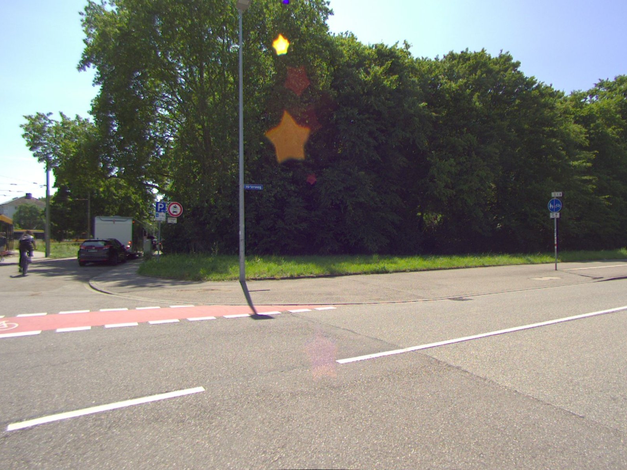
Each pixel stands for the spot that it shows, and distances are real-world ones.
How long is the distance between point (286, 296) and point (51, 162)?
86.0ft

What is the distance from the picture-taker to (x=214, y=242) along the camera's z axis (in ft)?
86.2

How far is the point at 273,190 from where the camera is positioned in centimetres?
2503

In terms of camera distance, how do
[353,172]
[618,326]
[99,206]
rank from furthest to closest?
[99,206] → [353,172] → [618,326]

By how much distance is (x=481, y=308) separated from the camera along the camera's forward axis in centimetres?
807

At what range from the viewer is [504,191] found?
30.3 metres

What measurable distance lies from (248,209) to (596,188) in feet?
120

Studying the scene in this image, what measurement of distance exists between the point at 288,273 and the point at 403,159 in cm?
1830

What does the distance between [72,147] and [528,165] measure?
36.4 meters

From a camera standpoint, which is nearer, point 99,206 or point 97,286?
point 97,286

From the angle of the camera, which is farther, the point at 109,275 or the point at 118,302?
the point at 109,275

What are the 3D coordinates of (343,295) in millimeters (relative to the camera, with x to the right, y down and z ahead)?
(789, 1529, 10171)

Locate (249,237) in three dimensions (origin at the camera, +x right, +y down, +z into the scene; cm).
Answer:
(-423, 15, 2571)

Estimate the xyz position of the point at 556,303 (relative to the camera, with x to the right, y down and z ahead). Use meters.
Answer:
(5.56, 1.51, 8.72)

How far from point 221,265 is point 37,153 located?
21.2 m

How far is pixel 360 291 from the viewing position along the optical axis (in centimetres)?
1063

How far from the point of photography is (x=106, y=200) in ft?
211

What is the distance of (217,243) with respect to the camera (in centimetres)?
2591

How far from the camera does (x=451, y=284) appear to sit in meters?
12.2

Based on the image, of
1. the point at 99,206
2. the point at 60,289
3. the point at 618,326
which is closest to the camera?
the point at 618,326

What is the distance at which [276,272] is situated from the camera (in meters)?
13.1

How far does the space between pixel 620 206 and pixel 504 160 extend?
15.5 m

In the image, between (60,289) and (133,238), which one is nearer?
(60,289)
